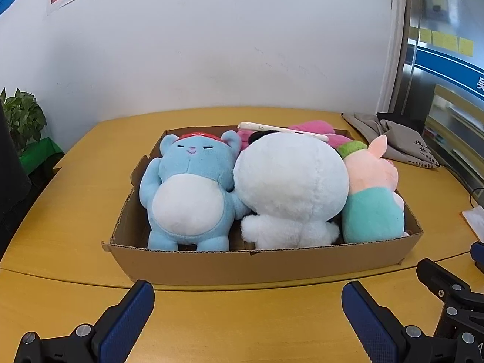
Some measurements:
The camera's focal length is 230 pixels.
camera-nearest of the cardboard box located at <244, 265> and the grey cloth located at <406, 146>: cardboard box
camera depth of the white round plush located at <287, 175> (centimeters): 25
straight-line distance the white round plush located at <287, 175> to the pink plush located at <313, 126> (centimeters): 27
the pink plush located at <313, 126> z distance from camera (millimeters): 457
